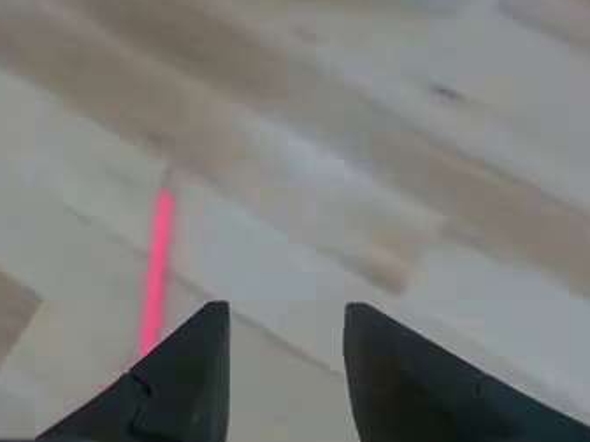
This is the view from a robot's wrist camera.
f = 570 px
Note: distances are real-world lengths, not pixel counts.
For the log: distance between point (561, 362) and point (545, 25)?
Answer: 6.6in
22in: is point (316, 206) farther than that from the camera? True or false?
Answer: False
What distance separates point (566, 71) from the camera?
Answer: 11.8in
